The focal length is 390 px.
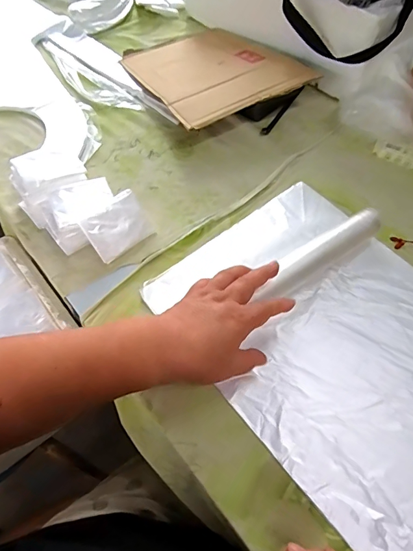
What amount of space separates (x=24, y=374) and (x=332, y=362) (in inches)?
12.88

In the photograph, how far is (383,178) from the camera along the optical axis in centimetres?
59.5

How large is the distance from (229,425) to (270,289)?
161mm

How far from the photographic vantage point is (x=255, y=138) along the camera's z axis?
65.2 cm

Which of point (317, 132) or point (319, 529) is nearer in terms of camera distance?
point (319, 529)

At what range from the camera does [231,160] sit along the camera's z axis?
62.6 centimetres

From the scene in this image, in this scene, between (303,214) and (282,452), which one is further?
(303,214)

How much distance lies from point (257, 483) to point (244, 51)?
2.360 feet

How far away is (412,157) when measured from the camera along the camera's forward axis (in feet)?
1.982

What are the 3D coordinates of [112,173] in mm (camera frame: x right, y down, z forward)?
(-150, -161, 610)

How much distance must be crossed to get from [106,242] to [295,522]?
0.384 metres

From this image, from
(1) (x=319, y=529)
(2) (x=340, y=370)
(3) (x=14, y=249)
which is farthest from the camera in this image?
(3) (x=14, y=249)

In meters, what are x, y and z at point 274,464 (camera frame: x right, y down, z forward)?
(0.069, 0.192, 0.392)

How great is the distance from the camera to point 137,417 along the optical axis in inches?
18.41

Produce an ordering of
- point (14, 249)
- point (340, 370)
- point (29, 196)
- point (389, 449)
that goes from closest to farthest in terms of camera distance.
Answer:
1. point (389, 449)
2. point (340, 370)
3. point (29, 196)
4. point (14, 249)

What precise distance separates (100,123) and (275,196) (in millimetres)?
342

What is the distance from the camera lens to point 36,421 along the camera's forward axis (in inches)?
12.14

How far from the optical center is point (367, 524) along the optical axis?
0.365 meters

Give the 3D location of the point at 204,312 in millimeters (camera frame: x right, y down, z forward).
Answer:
(-2, 35, 373)

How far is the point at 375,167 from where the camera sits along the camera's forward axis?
1.995ft

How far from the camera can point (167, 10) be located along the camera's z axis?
2.928ft

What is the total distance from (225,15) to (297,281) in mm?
734

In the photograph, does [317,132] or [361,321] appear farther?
[317,132]
